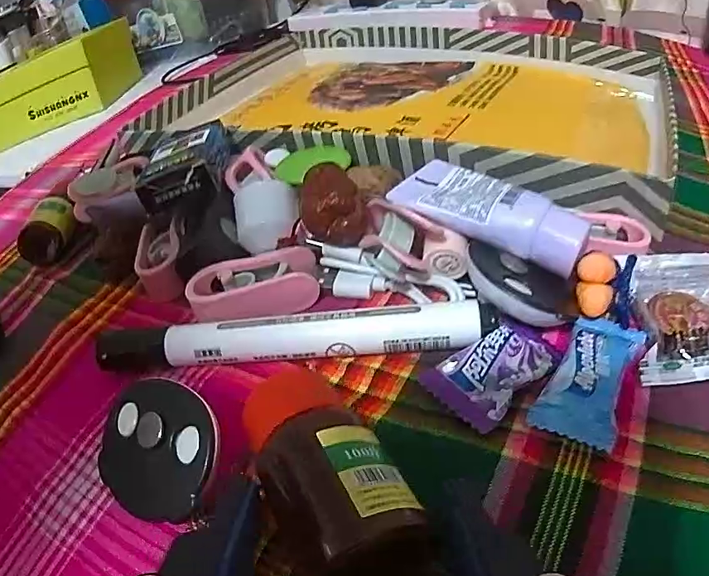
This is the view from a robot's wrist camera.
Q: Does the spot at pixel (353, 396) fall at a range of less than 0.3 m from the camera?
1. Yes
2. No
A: 1.
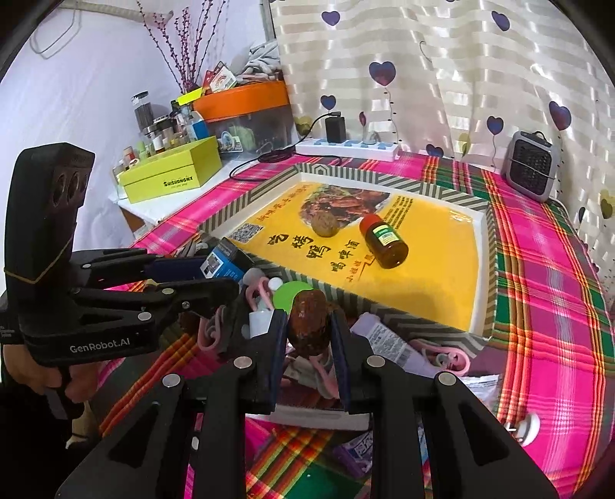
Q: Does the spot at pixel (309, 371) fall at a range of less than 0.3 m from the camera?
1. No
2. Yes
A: 2.
